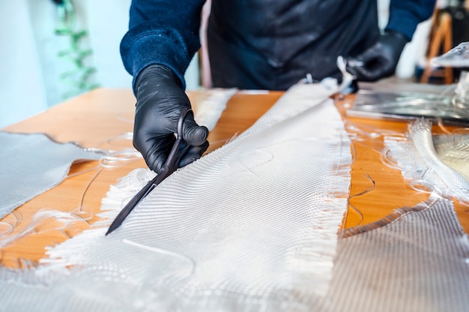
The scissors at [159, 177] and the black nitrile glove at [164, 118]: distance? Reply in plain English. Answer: Straight-line distance, the scissors at [159, 177] to the black nitrile glove at [164, 118]: 9.9 cm.
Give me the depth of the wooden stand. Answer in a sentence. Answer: The camera sees the wooden stand at a depth of 379.4 cm.
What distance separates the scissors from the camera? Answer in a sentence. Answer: The range from the camera to the scissors is 80.8 cm.
